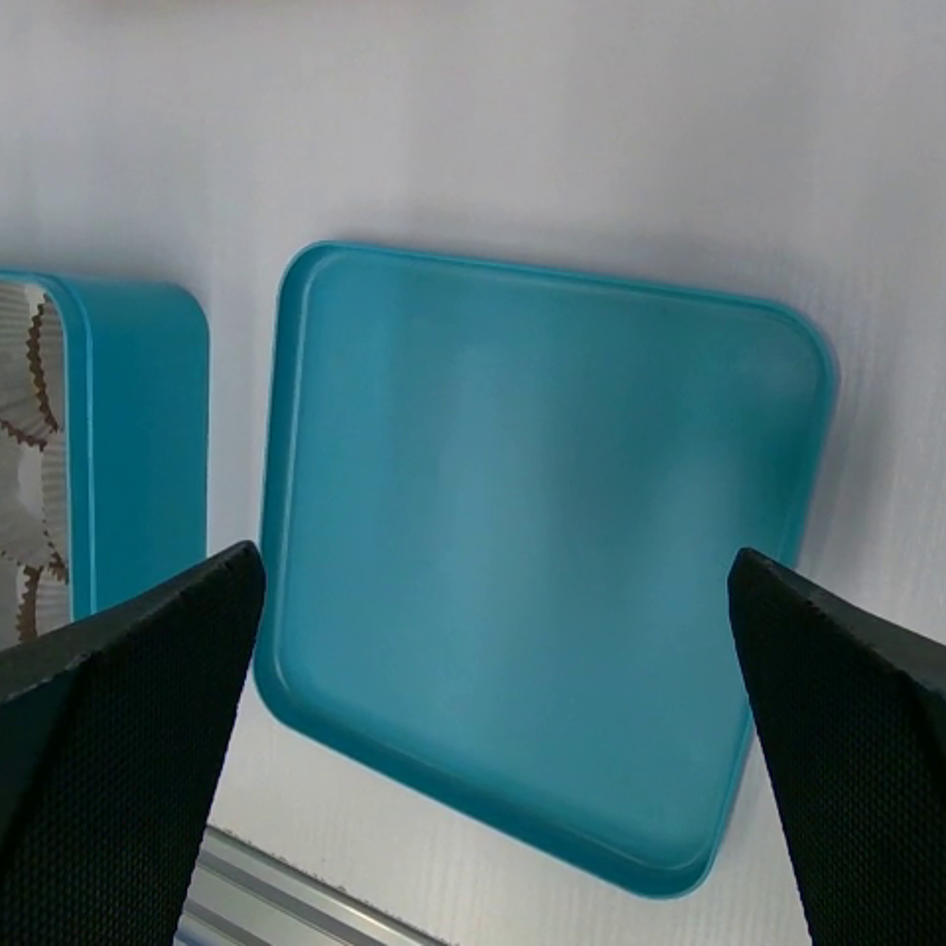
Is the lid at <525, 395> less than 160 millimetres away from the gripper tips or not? yep
